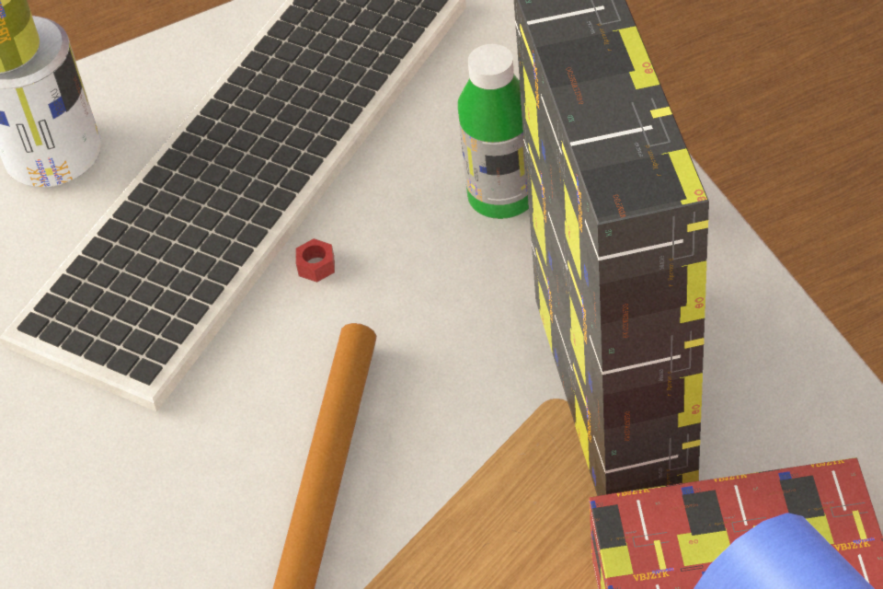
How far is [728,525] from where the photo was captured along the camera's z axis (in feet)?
3.49

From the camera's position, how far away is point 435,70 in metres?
1.42

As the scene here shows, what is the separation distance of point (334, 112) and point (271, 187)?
86mm

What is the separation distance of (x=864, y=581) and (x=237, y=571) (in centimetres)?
56.1

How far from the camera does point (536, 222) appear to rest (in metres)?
1.17

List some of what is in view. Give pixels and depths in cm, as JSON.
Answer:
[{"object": "box", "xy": [614, 241], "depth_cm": 94.6}, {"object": "can", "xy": [47, 115], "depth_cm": 132.3}]

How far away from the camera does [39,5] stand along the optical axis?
283.8cm

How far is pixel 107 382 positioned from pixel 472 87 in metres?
0.31

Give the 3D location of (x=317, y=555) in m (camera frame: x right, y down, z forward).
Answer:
(-0.075, 0.159, 1.133)

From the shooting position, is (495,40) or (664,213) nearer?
(664,213)

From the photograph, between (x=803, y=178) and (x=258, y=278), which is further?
(x=803, y=178)

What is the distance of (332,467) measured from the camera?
1.17 metres

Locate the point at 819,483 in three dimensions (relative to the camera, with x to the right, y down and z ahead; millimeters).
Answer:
(219, 109, 1076)

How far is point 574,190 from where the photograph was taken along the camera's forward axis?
98.6 cm

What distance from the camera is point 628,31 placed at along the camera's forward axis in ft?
3.35

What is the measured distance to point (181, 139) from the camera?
1.38 metres

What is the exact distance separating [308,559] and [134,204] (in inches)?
13.33
